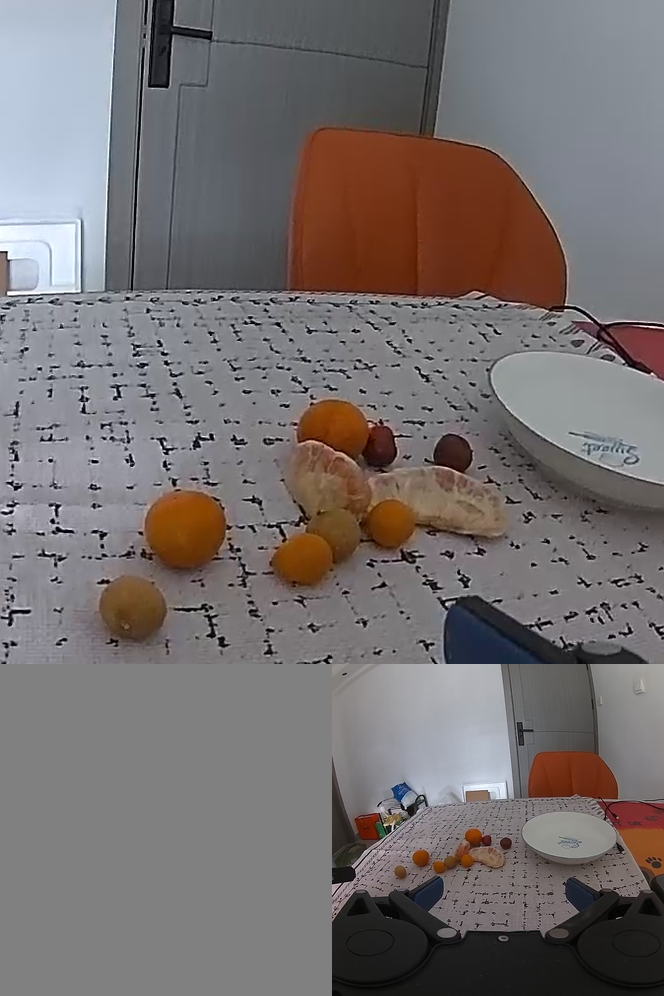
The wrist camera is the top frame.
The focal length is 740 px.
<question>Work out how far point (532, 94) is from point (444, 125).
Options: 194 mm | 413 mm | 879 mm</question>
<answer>413 mm</answer>
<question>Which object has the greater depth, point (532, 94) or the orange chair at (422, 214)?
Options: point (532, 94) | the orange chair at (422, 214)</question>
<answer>point (532, 94)</answer>
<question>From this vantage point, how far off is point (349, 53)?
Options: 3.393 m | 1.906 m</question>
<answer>1.906 m</answer>
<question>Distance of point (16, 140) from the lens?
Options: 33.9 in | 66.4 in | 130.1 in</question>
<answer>66.4 in</answer>
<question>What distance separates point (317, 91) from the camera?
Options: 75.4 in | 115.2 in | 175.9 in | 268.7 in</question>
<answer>75.4 in</answer>
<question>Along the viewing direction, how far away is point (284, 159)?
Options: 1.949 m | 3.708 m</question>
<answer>1.949 m</answer>
